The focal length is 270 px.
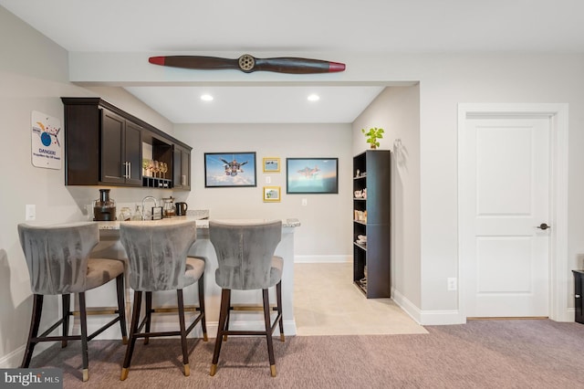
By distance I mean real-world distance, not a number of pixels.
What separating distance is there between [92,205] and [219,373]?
6.76 feet

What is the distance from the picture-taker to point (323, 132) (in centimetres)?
489

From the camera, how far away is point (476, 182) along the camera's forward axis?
258 cm

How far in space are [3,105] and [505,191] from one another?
4133 millimetres

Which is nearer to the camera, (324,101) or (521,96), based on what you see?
(521,96)

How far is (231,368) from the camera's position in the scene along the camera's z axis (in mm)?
1896

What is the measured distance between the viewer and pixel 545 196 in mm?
2580

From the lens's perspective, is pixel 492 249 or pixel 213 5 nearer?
pixel 213 5

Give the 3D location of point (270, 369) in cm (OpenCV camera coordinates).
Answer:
(-15, 119, 184)

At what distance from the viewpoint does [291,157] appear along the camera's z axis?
4.87m

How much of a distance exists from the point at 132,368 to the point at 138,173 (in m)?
1.99

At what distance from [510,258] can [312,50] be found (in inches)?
107

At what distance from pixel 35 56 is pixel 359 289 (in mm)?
3946

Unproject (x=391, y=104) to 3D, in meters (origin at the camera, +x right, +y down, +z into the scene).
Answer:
(1.16, -1.06, 3.17)

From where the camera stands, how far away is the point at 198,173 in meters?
4.89

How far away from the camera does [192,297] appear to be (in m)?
2.34

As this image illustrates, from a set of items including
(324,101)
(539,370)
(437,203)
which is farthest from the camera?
(324,101)

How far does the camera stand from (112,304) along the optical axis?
2305 mm

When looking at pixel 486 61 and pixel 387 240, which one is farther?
pixel 387 240

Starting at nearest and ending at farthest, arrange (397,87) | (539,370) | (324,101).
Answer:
(539,370)
(397,87)
(324,101)

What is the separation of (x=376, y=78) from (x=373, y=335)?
231cm

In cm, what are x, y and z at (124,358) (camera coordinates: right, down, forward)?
(-118, 116, 191)

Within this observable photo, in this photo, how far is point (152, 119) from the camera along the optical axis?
4078 millimetres
